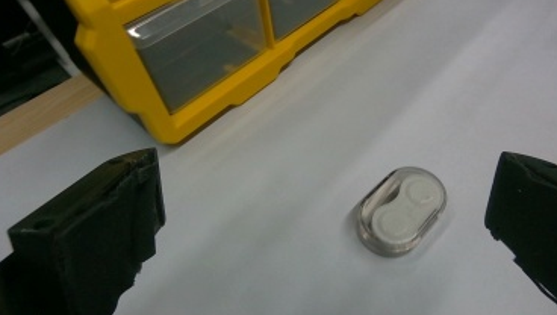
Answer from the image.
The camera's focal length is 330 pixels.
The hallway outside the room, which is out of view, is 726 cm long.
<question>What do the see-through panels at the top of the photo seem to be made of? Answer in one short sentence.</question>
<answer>They seem to be made of clear plastic.</answer>
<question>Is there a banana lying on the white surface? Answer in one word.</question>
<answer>No</answer>
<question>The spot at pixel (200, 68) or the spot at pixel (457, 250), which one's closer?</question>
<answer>spot at pixel (457, 250)</answer>
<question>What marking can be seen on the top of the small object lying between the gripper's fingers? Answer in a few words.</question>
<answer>Two rounded outlines</answer>
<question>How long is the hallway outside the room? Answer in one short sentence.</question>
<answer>The hallway is 726 cm long.</answer>
